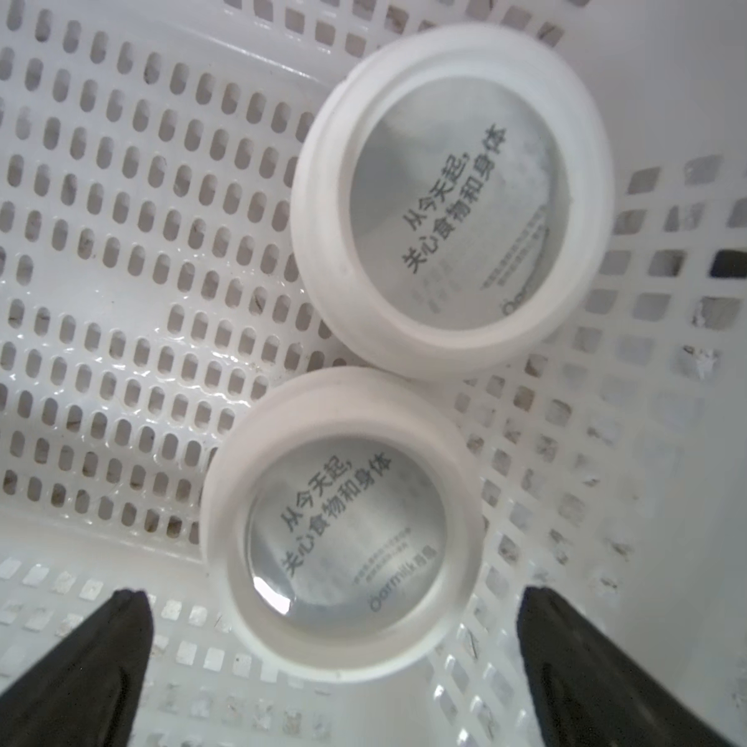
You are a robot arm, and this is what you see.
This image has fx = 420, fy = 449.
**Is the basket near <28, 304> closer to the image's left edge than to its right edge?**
Yes

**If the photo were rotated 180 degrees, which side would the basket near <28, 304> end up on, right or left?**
Right

